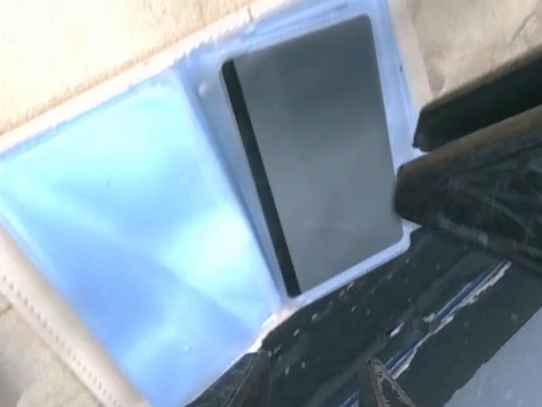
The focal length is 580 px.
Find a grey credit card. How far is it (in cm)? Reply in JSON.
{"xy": [304, 86], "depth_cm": 18.4}
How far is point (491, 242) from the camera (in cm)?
12.7
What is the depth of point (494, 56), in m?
0.240
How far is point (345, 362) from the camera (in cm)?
25.0
